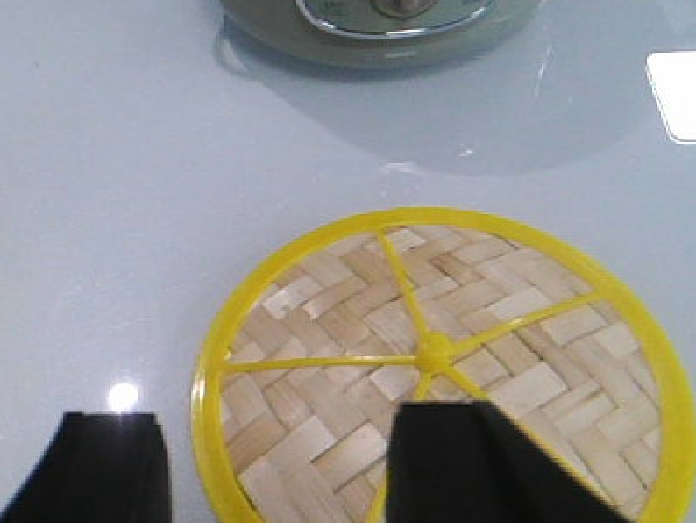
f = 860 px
**Estimate the distance that separates the point at (121, 376) and the point at (623, 253). Use cm.**
Approximately 26.6 centimeters.

**If I'm looking through this camera, how far away is the point at (234, 78) in cm?**
I'd say 55.9 centimeters.

**how far the point at (637, 381) from the point at (479, 125)
Use cm.**
My estimate is 19.6 centimeters.

**Find the distance between the point at (167, 0) and the point at (398, 516). Use cm.**
My estimate is 57.2 centimeters.

**What distance separates the point at (623, 253) from the camera in cm?**
It's 47.0 centimeters away.

**what depth is the point at (637, 381) at
Use cm.**
Roughly 39.5 centimeters.

**Depth of the point at (398, 516) from the viewer in cm?**
Looks like 10.3 centimeters.

